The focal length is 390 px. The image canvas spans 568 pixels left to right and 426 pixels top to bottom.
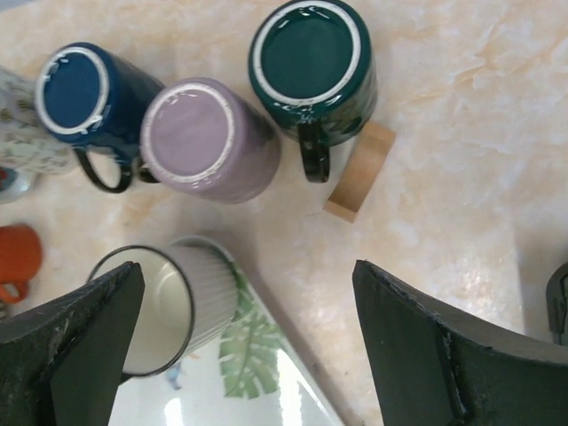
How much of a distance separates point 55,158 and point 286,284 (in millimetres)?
253

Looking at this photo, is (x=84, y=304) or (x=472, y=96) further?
(x=472, y=96)

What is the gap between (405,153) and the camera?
31.5cm

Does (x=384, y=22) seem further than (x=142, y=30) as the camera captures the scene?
No

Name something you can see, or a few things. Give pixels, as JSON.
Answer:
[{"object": "mug", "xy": [165, 302]}]

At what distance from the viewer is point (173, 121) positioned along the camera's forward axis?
27.0cm

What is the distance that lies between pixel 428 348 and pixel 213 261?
0.777 ft

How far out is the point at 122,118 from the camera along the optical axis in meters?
0.302

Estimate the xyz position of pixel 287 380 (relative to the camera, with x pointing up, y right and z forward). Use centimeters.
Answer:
(-14.2, 0.2, 32.4)

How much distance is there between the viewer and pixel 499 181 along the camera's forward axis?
0.978 feet

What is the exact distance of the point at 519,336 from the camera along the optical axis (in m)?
0.082

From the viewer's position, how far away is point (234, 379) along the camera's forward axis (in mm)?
334

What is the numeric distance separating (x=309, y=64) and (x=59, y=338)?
21.8 centimetres

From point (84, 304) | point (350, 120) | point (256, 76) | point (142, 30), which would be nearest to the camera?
point (84, 304)

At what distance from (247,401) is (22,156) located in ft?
0.971

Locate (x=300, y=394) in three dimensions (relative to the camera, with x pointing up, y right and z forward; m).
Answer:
(-0.152, 0.013, 0.321)

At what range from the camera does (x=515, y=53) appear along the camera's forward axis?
299 mm

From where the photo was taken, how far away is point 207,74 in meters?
0.359
